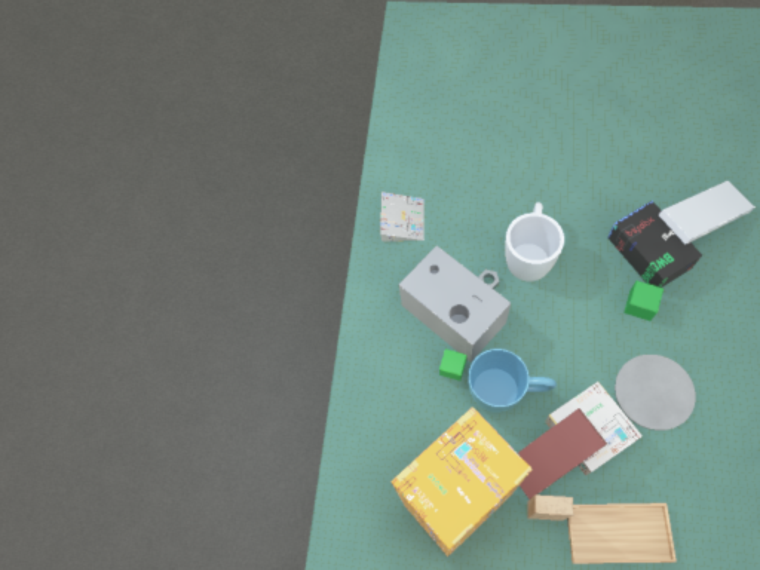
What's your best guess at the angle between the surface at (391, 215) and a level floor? 21°.
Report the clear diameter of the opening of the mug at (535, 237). 7 centimetres.
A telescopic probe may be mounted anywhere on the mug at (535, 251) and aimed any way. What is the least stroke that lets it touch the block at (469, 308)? 6 centimetres.
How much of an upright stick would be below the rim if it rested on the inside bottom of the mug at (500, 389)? 6 centimetres.
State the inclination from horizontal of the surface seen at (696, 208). 19°.
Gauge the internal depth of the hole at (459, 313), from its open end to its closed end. 4 centimetres.
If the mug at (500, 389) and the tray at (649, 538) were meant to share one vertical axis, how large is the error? 22 centimetres.
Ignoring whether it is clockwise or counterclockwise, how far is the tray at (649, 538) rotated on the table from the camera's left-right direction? 0°.
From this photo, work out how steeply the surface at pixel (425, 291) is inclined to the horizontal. 1°.
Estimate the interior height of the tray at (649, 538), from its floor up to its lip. 1 centimetre.
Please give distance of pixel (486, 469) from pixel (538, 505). 18 centimetres.
